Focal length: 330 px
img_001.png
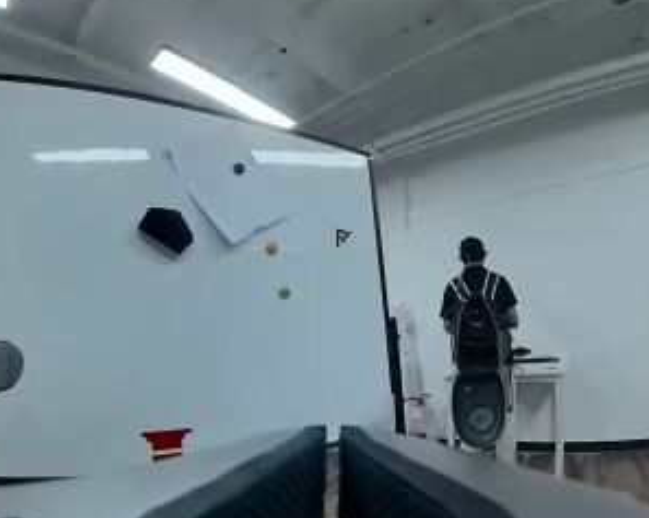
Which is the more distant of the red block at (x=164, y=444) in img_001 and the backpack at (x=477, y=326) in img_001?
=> The backpack.
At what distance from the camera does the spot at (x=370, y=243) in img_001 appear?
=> 1.06 metres.
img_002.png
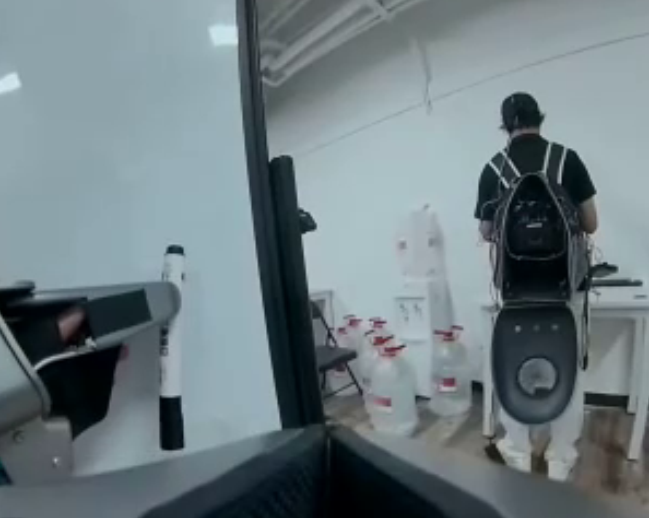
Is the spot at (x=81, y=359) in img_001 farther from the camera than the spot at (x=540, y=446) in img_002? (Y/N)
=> N.
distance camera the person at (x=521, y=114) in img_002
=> 1.23 metres.
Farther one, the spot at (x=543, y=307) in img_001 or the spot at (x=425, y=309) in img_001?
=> The spot at (x=425, y=309) in img_001.
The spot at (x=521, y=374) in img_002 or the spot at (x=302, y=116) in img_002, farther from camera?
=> The spot at (x=302, y=116) in img_002.
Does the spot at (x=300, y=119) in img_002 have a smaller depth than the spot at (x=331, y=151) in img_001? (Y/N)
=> N.
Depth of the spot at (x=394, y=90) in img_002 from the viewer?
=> 2.57 metres.
